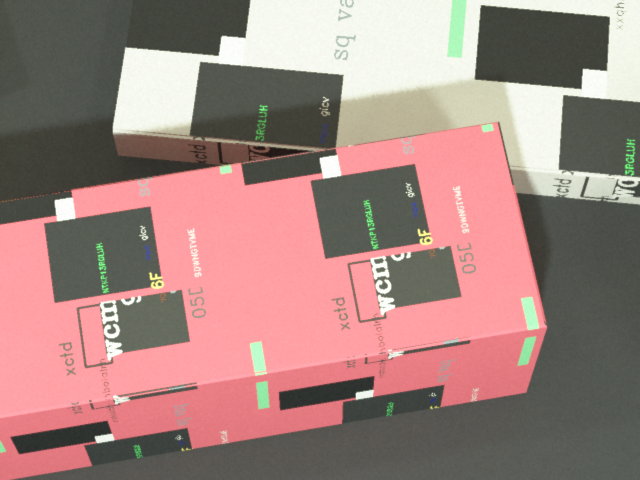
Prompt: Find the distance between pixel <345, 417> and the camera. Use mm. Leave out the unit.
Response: 669

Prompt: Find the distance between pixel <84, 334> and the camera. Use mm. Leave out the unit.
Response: 614

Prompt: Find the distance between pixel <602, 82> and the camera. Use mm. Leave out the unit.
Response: 702

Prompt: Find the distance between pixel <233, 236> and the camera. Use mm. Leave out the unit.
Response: 627

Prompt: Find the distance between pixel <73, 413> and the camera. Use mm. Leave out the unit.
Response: 613

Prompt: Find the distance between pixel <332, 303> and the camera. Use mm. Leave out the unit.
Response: 618

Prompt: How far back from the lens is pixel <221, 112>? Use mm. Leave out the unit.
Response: 698

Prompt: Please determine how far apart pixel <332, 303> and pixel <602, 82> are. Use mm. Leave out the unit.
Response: 151

